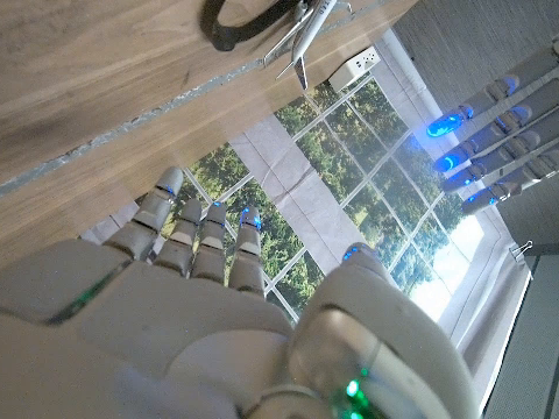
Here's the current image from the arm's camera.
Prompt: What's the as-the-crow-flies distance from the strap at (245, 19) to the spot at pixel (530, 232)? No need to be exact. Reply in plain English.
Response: They're about 235 centimetres apart.

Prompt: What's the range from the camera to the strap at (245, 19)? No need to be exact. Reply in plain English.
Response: Its depth is about 21 centimetres.

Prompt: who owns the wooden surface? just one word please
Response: unknown

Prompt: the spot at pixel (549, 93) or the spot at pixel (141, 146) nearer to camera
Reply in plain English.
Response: It's the spot at pixel (549, 93).

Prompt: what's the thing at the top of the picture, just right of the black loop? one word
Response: airplane

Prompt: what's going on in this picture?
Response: two grey robot hands with glowing blue fingertips are in front of a printed window scene with trees, next to a wooden surface with a few things on it.

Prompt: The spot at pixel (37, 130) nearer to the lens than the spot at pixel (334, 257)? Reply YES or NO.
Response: YES

